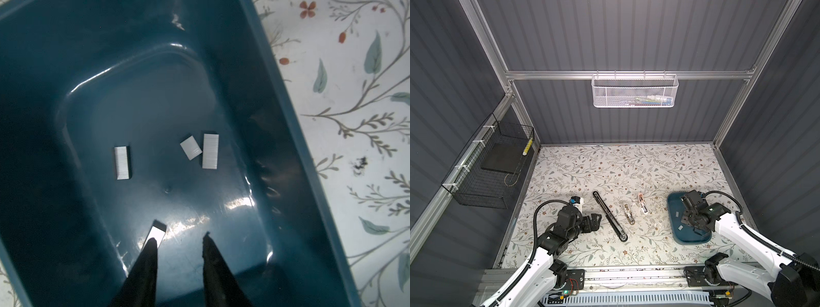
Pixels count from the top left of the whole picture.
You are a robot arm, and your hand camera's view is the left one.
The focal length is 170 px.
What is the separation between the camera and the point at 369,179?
172 mm

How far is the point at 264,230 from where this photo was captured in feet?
0.53

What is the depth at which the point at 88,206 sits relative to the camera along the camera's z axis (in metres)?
0.14

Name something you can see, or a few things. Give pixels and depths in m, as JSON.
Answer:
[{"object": "teal tray", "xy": [23, 80], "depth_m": 0.093}]

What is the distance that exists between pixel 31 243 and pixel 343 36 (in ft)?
0.88

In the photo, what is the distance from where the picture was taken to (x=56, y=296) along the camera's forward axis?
0.317 ft

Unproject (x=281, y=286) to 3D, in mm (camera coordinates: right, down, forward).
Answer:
(62, 104, 156)

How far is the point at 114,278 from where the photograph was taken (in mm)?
142

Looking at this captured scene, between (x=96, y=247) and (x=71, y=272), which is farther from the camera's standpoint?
(x=96, y=247)

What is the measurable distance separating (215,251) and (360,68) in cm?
18.3

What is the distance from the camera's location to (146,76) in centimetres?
13.7

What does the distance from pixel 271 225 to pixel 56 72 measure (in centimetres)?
20.3

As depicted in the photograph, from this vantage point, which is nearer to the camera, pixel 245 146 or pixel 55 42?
pixel 55 42

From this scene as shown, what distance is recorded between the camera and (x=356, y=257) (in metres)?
0.18

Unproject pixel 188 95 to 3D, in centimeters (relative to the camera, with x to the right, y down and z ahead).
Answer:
(-1.5, -4.6, 14.3)

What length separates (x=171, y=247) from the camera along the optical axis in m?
0.15

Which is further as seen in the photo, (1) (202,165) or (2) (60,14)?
(1) (202,165)

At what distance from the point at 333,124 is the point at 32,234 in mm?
235
